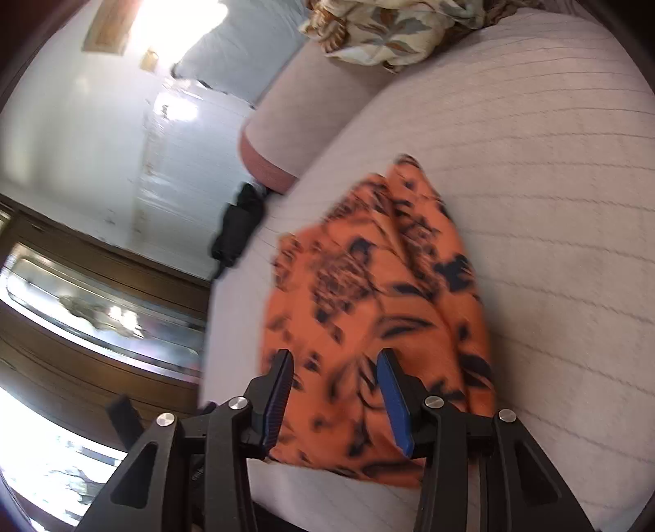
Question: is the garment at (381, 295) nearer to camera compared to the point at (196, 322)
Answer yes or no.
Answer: Yes

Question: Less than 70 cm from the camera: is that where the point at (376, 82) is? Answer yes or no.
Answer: Yes

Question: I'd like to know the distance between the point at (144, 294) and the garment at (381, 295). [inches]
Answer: Approximately 52.3 in

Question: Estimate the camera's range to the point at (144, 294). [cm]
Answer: Approximately 103.1 cm

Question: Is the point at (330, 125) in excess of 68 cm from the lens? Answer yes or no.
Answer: No

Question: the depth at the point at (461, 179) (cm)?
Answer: Approximately 18.6 cm

